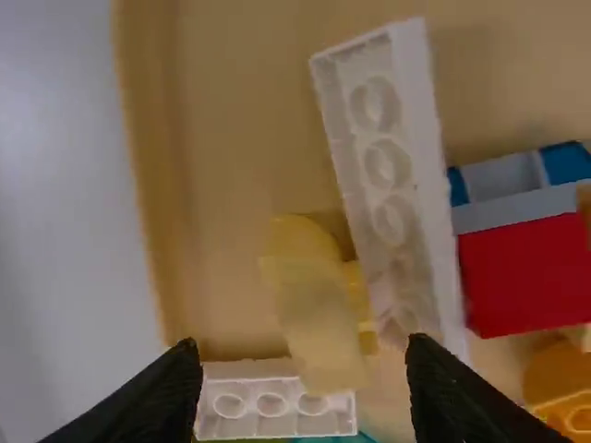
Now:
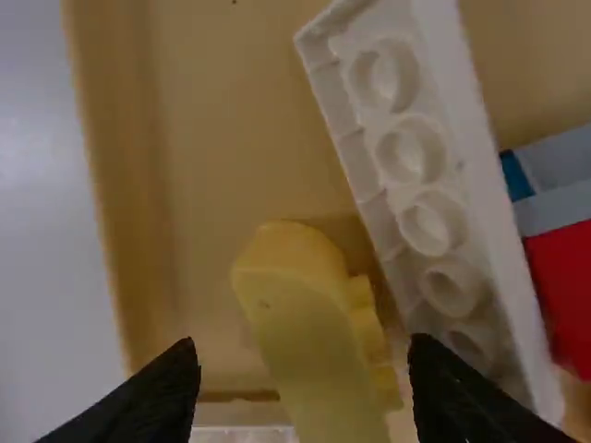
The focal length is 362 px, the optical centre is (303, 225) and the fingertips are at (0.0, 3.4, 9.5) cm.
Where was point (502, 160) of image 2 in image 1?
[450, 176]
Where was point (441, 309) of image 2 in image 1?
[395, 285]
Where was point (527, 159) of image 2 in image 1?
[469, 175]
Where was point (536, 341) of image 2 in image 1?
[454, 309]
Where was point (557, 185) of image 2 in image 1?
[486, 199]
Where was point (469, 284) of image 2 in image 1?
[415, 269]
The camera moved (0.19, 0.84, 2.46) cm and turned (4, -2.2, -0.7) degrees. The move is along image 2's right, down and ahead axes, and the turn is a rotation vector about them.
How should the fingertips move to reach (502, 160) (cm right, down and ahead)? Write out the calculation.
In image 1: (450, 176)
Lens distortion: small
With the camera's turn undone = (450, 176) rotated by (-4, 2.2, 0.7) degrees = (466, 203)
Parallax in y = 203 - 160 = 43 px
Pixels from centre = 203 - 225 = -22 px
Depth = (focal length × move down - pixels from centre × move ahead) / parallax = (362 × 0.84 - (-22) × 2.46) / 43 = (304.08 - (-54.12)) / 43 = 358.2 / 43 = 8.3 cm
Right of the camera = (x - centre x) × depth / focal length = (502 - 303) × 8.3 / 362 = 4.6 cm
Down from the camera = (y - centre y) × depth / focal length = (160 - 225) × 8.3 / 362 = -1.5 cm
From the fingertips = (right, down, depth) - fingertips = (4.6, -1.5, 8.3) - (0.0, 3.4, 9.5) = (4.6, -4.9, -1.2) cm
Between the fingers? no
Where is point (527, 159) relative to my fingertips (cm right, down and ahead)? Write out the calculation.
In image 1: (469, 175)
Lens distortion: small
With the camera's turn undone = (469, 175) rotated by (-4, 2.2, 0.7) degrees = (485, 202)
Parallax in y = 202 - 159 = 43 px
Pixels from centre = 202 - 225 = -23 px
Depth = (focal length × move down - pixels from centre × move ahead) / parallax = (362 × 0.84 - (-23) × 2.46) / 43 = (304.08 - (-56.58)) / 43 = 360.66 / 43 = 8.4 cm
Right of the camera = (x - centre x) × depth / focal length = (527 - 303) × 8.4 / 362 = 5.2 cm
Down from the camera = (y - centre y) × depth / focal length = (159 - 225) × 8.4 / 362 = -1.5 cm
From the fingertips = (right, down, depth) - fingertips = (5.2, -1.5, 8.4) - (0.0, 3.4, 9.5) = (5.2, -4.9, -1.1) cm
Between the fingers? no
